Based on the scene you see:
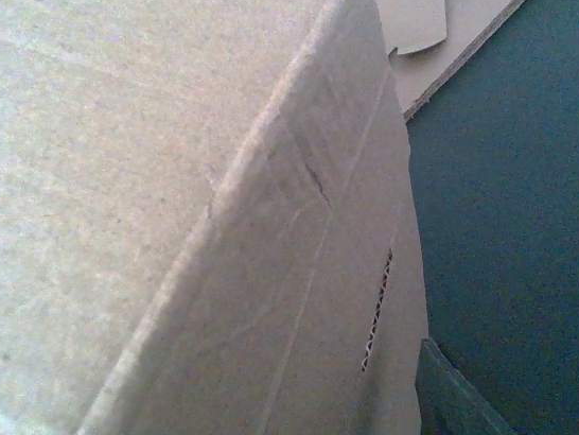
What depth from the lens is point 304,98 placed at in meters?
0.067

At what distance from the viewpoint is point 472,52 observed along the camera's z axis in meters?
0.401

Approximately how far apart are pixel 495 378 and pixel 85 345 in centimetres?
25.0

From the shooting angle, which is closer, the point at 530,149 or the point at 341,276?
the point at 341,276

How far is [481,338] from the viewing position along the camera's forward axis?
0.820 ft

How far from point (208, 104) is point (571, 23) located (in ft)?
1.527

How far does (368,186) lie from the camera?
9.2 centimetres

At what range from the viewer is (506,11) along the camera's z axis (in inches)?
16.23

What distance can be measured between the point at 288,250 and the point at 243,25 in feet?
0.124

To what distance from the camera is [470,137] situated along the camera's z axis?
344 mm

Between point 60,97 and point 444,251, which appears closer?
point 60,97

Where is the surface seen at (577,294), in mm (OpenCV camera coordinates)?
(176, 47, 246)

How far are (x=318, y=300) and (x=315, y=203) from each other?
18 millimetres

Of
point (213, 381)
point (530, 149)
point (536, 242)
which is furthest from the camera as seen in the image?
point (530, 149)

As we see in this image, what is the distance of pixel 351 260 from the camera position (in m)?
0.086

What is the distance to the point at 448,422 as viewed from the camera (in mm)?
78

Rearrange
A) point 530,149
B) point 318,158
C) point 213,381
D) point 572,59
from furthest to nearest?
point 572,59 > point 530,149 > point 318,158 > point 213,381

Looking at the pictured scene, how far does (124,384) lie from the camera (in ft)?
0.140

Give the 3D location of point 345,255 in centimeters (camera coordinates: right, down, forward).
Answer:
(1.1, 0.8, 8.4)

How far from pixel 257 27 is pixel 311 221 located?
0.033 metres

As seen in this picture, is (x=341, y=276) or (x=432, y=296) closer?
(x=341, y=276)

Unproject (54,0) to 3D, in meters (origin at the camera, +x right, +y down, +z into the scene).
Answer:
(-0.040, -0.037, 0.070)
